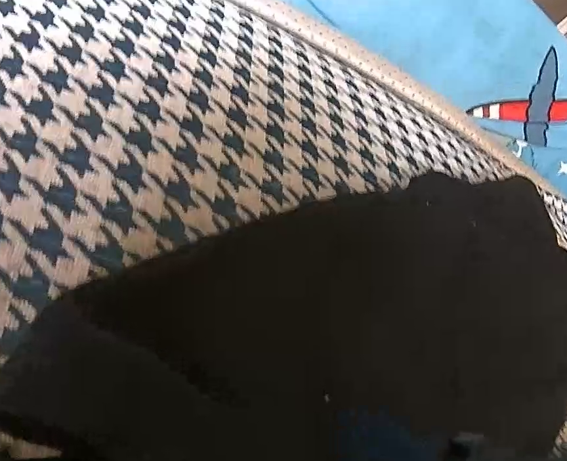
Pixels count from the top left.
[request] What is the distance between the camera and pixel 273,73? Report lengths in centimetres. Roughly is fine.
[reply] 32 cm, roughly.
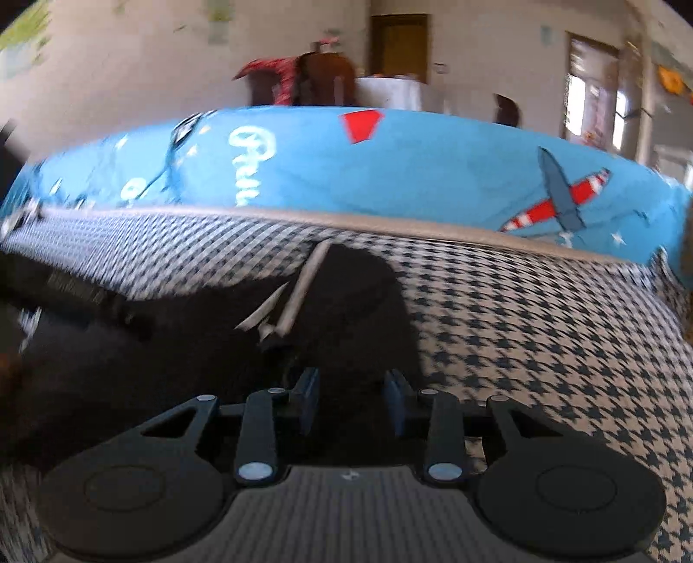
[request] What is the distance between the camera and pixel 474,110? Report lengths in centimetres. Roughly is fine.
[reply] 322 cm, roughly.
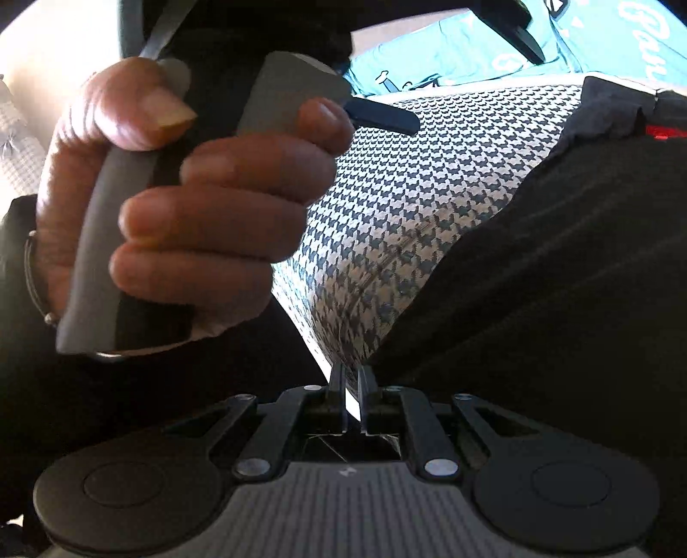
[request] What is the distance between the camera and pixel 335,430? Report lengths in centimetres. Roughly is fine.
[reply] 9 cm, roughly.
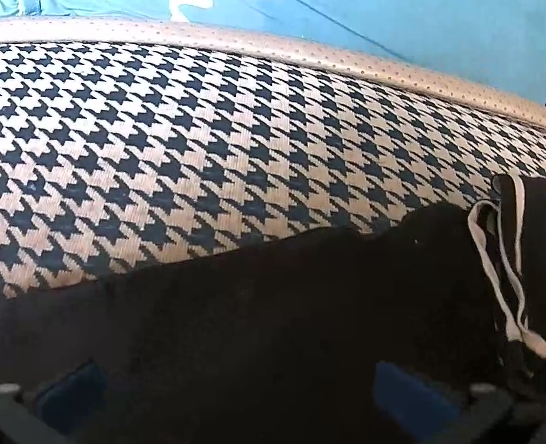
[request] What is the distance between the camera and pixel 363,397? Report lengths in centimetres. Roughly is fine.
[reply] 17 cm, roughly.
